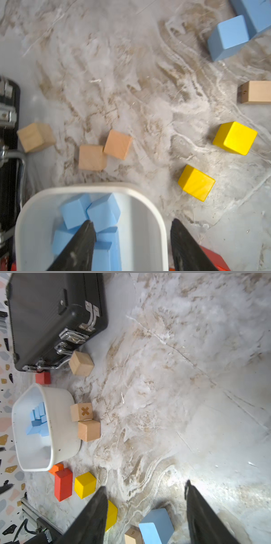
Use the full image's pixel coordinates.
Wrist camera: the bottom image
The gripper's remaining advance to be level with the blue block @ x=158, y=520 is 52 millimeters.
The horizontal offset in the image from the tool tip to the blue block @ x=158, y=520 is 13 millimeters right.
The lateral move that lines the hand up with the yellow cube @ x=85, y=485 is 120 millimeters left.
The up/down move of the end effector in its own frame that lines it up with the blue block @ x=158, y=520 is 120 millimeters down.
